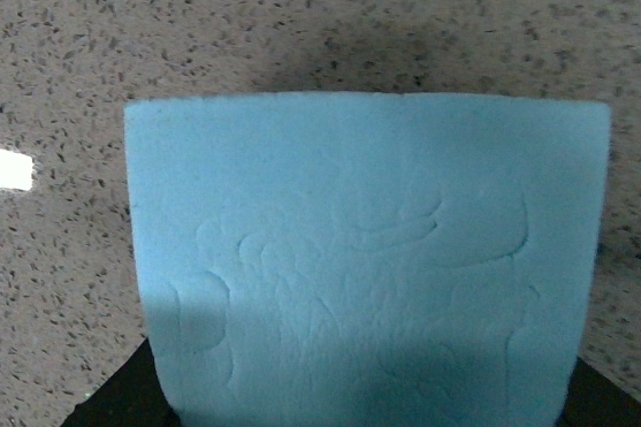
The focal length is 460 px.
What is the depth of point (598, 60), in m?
0.114
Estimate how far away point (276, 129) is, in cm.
5.5
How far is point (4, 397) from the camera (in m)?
0.155
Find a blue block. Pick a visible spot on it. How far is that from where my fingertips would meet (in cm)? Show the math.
Where the fingertips would meet: pixel (322, 259), depth ≈ 10.0 cm
Blue block: pixel (378, 254), depth ≈ 5.6 cm
Forward = object depth - fingertip depth = 5.6 - 10.0 = -4.4 cm
Right of the fingertips ≈ 0.3 cm
Down from the fingertips ≈ -1.0 cm
Total distance = √(forward² + right² + down²) = √((-4.4)² + 0.3² + (-1.0)²) = 4.5 cm
